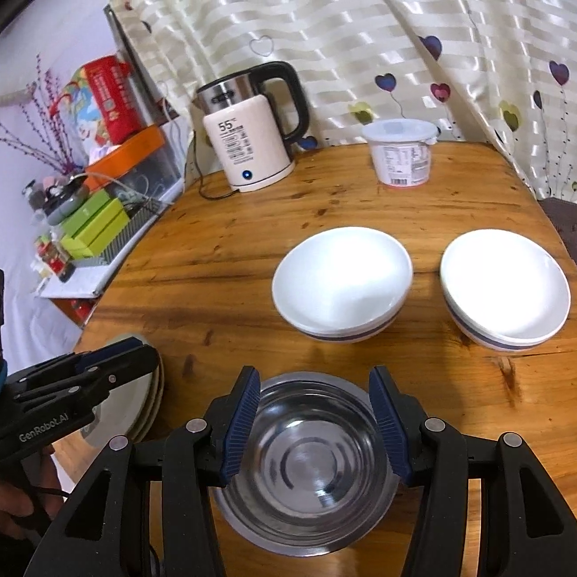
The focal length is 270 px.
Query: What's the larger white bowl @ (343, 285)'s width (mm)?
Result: I'd estimate 109 mm.
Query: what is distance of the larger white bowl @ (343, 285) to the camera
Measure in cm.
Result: About 23.6 cm.
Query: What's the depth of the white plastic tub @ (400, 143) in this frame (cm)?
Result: 31.0 cm, roughly.
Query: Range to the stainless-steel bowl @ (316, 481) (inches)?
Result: Roughly 6.6 in from the viewpoint.
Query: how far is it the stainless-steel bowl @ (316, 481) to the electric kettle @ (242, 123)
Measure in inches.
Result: About 20.2 in, straight-line.
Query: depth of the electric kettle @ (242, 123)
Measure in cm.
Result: Maybe 39.3 cm.
